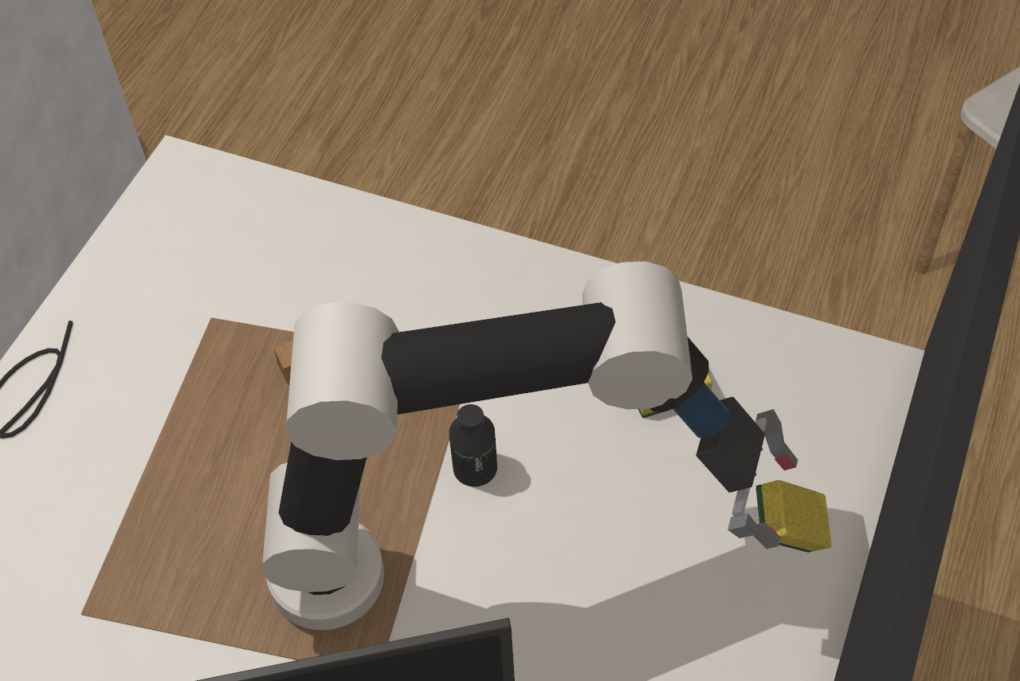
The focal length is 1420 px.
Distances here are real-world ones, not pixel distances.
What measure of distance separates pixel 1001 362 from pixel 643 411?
4.477ft

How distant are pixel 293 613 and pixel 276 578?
0.255 feet

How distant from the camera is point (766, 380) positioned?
1.73m

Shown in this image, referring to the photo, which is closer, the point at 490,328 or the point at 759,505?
the point at 490,328

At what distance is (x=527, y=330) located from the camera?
129.8 cm

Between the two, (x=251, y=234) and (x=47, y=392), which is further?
(x=251, y=234)

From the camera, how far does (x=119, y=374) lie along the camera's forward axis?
1763mm

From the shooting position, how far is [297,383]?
123.6cm

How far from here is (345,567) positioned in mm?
1453

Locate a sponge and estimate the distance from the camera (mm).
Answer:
[794, 515], 1457 mm

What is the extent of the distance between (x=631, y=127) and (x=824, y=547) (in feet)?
6.04

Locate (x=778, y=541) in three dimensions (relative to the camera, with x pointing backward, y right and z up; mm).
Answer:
(-1433, 271, -204)

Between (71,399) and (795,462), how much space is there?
87.8 centimetres

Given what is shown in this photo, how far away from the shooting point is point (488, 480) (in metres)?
1.65

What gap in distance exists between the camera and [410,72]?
3.32m

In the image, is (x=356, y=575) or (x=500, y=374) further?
(x=356, y=575)

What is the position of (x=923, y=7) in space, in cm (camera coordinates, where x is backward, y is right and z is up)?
(-340.2, 99.3, 79.9)

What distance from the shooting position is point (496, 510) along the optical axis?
163.5cm
